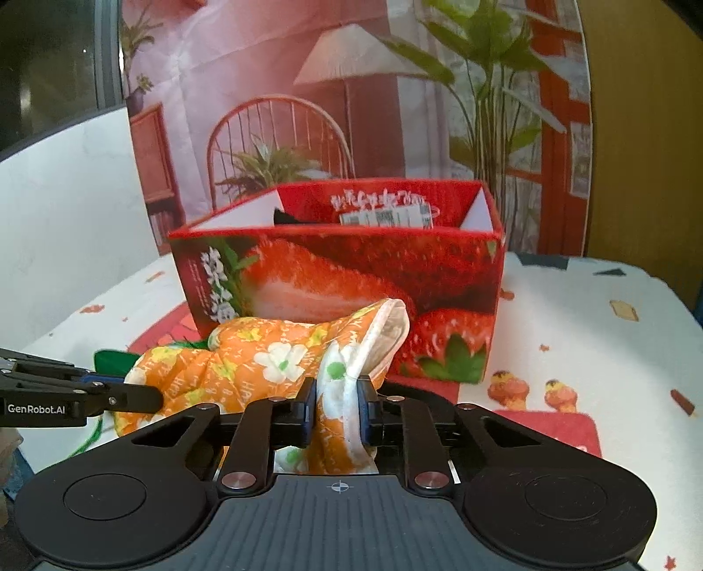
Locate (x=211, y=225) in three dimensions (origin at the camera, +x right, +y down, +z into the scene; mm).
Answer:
(-153, -97, 365)

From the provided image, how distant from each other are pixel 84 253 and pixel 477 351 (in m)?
1.426

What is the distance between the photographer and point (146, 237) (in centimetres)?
119.2

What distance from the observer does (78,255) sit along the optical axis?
102.9 cm

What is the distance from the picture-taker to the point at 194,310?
13.65 inches

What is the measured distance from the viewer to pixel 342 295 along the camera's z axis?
10.47 inches

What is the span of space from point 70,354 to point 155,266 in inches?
12.59

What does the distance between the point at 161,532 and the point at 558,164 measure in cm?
75.8

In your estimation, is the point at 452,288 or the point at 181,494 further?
the point at 452,288

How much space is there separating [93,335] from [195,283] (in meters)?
0.264

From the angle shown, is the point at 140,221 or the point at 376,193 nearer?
the point at 376,193

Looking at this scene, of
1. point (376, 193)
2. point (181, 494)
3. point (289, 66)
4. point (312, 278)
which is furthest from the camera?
point (289, 66)

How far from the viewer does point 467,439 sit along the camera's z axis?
0.073 meters

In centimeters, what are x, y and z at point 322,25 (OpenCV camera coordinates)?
(-3.6, -63.4, 53.8)

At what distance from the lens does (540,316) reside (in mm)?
338

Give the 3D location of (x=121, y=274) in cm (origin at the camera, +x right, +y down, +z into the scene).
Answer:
(-92.8, -13.6, 117.8)

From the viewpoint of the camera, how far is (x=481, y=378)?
26.0cm

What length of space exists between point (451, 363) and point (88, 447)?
13.55 inches

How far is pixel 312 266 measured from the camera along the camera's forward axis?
26.1 cm

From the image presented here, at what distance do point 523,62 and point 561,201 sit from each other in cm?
30.6

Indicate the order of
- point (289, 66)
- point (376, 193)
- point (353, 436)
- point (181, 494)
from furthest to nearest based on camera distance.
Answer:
point (289, 66), point (376, 193), point (353, 436), point (181, 494)

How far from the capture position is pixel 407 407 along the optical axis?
8.9cm
